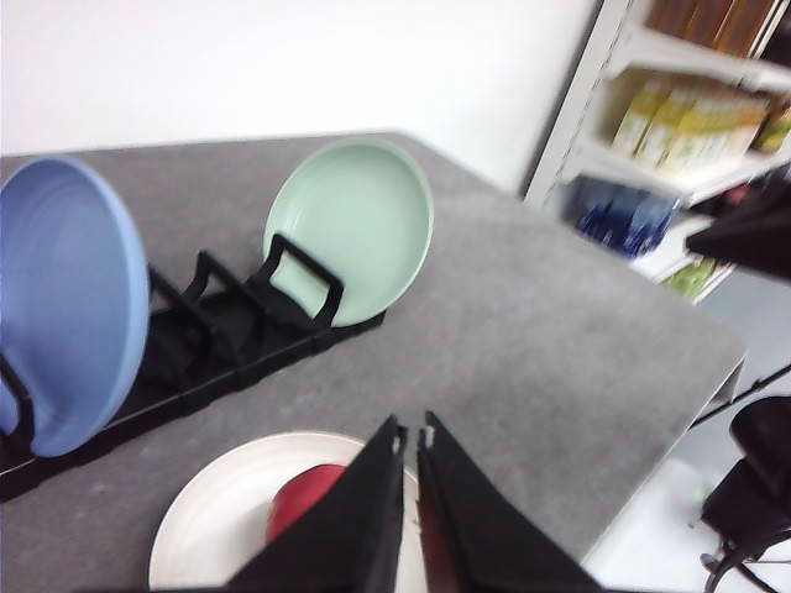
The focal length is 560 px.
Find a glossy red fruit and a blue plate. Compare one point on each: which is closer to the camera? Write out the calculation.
Glossy red fruit: pixel (303, 491), depth ≈ 33.7 cm
Blue plate: pixel (72, 258), depth ≈ 41.1 cm
Depths: 33.7 < 41.1
Answer: glossy red fruit
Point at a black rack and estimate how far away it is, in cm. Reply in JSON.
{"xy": [213, 345], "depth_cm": 45.8}
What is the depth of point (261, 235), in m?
0.732
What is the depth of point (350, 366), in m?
0.572
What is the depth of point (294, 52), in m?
0.961
